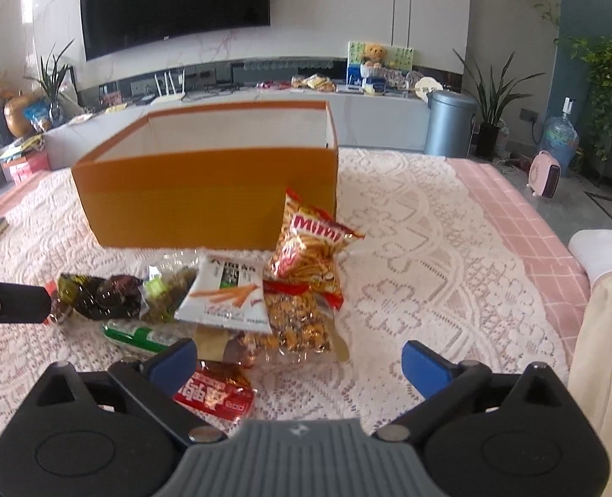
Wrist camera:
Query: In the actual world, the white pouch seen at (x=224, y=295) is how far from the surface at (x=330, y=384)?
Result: 103 millimetres
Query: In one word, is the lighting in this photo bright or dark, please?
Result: Bright
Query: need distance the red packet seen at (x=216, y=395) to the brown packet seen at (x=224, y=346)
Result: 37 millimetres
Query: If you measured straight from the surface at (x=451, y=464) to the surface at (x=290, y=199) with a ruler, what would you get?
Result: 263 millimetres
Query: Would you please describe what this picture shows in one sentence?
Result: An open gripper faces a pile of snack packets and an orange-brown box with a white interior on a lace-covered table, with a room containing plants, a counter and a dark screen in the background.
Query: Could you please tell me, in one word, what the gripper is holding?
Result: Nothing
